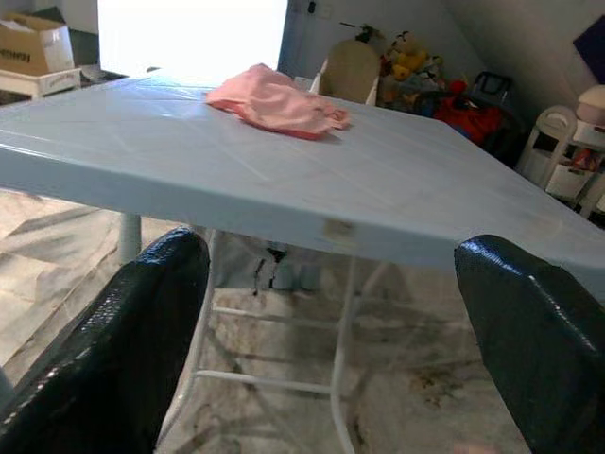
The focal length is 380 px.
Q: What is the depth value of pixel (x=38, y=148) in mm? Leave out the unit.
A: 326
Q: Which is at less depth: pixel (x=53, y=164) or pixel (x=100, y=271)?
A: pixel (x=53, y=164)
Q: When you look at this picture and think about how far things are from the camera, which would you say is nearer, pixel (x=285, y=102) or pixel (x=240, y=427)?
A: pixel (x=285, y=102)
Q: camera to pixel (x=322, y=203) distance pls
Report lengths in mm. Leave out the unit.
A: 352
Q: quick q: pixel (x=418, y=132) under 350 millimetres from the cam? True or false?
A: false
